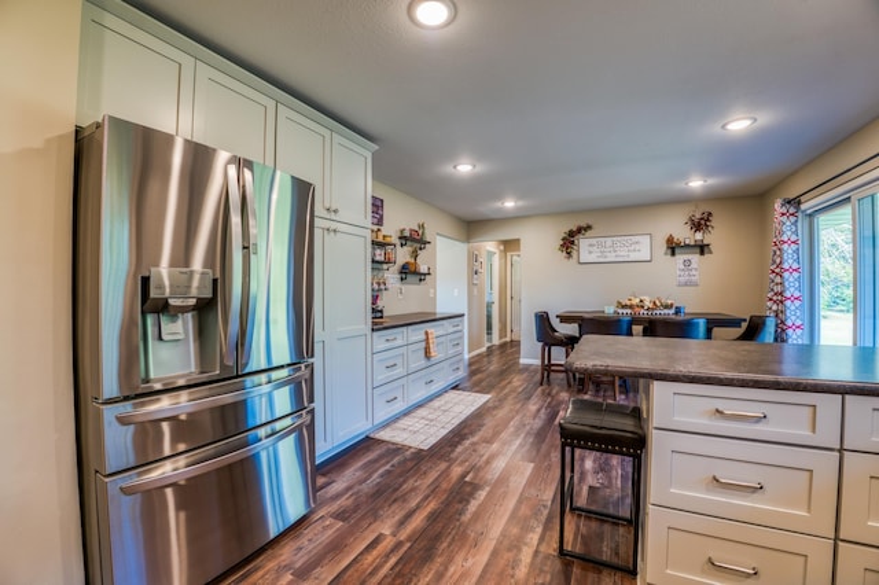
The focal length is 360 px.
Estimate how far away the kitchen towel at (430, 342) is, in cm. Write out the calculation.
Edge pixels: (429, 329), (430, 359)
Real size ≈ 31.1 cm
Size in pixels = sqrt((430 - 429)^2 + (359 - 329)^2) = 30 px
Distance from the camera = focal length * real size / size in pixels = 360 * 31.1 / 30 = 373.2 cm
